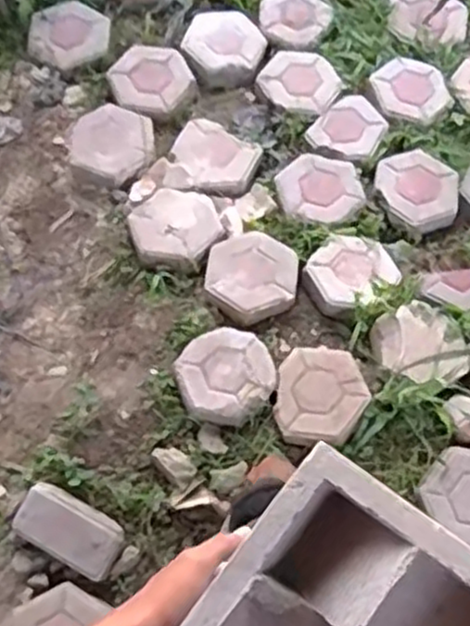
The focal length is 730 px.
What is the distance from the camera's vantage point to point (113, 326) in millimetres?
1619

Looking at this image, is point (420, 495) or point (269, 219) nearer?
point (420, 495)

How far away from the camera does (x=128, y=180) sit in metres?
1.772

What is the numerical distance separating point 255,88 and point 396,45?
15.82 inches

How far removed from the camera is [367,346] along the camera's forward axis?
1563 millimetres

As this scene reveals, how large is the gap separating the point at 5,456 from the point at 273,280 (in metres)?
0.663

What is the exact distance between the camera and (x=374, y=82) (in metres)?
1.898

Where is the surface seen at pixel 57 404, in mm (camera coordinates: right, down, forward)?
(-362, 194, 1531)

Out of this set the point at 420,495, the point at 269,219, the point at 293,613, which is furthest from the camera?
the point at 269,219

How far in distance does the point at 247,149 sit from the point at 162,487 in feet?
2.750

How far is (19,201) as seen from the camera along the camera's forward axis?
5.842 feet

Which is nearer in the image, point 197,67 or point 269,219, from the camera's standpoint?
point 269,219

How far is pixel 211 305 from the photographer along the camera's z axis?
1602 millimetres

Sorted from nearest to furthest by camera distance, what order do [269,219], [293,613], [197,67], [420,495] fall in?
[293,613], [420,495], [269,219], [197,67]

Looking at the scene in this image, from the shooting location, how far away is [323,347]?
152.1 centimetres

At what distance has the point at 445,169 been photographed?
1.763 meters

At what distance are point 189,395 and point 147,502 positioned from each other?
0.745ft

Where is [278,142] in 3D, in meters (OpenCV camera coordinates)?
(0.112, -0.407, 1.824)

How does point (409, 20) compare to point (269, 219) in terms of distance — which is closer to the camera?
point (269, 219)

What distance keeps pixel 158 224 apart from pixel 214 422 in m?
0.494

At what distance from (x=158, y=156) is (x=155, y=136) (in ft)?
0.168

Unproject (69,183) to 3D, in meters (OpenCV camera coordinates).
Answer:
(-0.383, -0.294, 1.792)

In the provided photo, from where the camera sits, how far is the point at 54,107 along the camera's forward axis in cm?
188.5
